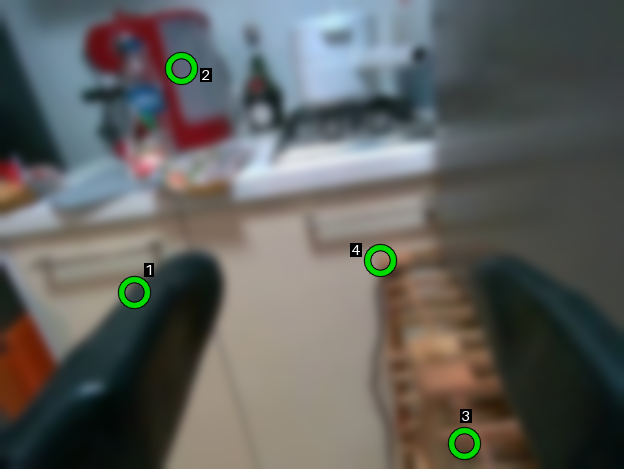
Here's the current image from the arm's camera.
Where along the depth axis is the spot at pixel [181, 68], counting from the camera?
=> about 82.3 centimeters
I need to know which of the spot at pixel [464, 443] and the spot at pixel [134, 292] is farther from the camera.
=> the spot at pixel [464, 443]
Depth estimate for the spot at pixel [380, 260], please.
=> about 61.6 centimeters
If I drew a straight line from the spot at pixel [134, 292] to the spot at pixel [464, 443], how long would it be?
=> about 33.4 centimeters
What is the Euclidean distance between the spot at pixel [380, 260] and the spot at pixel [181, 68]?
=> about 58.7 centimeters
